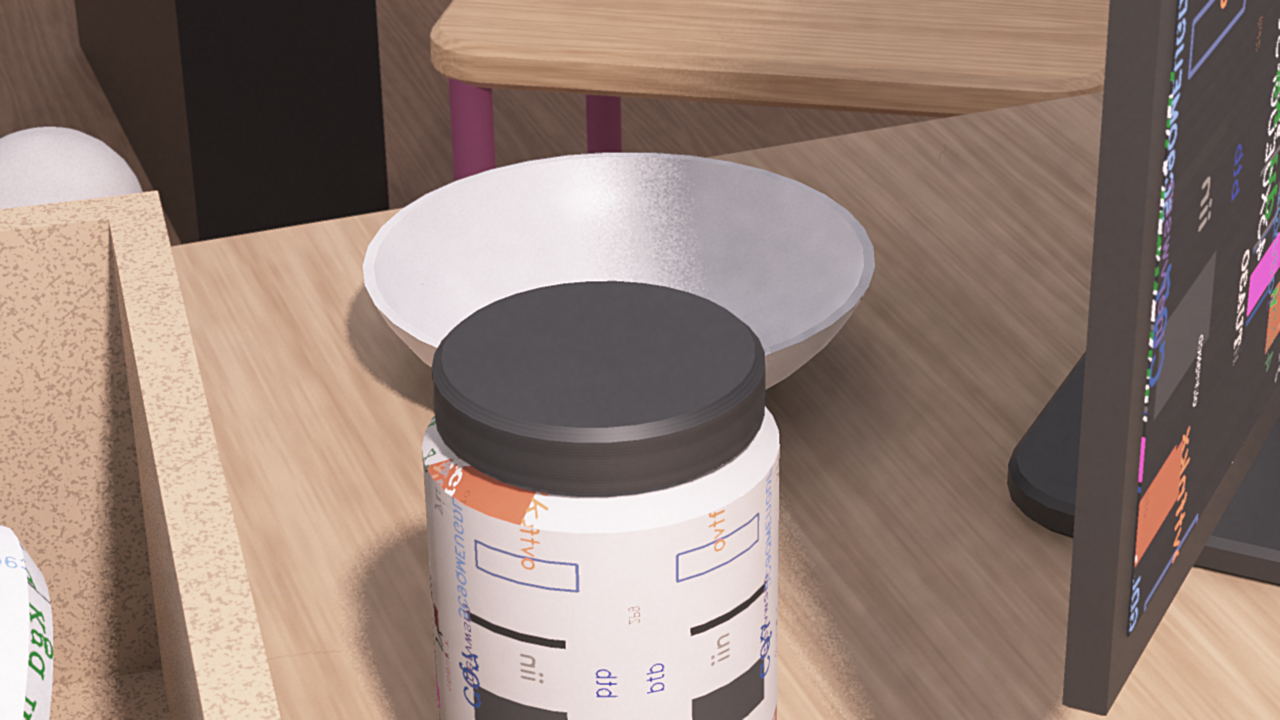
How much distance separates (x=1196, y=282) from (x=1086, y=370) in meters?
0.036

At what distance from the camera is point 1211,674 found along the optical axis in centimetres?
64.6

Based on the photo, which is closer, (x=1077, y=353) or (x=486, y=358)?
(x=486, y=358)

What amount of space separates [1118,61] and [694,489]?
139 mm

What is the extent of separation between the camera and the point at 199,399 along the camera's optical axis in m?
0.522

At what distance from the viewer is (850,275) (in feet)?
2.527

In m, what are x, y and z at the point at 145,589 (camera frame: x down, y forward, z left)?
(0.053, 0.638, 0.114)

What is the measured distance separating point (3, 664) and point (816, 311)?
358 millimetres

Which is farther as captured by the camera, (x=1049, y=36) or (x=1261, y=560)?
(x=1049, y=36)

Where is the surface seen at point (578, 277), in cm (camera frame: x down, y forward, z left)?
(-2.4, 81.8, 1.8)

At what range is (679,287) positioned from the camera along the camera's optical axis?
2.671 ft

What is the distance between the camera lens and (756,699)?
55.9 centimetres

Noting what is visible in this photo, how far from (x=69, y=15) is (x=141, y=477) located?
2.573m

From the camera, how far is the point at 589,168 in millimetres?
827

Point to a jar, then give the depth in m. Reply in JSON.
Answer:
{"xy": [603, 510], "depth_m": 0.521}

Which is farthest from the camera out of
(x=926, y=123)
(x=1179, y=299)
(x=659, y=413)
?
(x=926, y=123)

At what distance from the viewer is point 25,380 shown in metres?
0.607

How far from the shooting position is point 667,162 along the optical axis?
32.50 inches
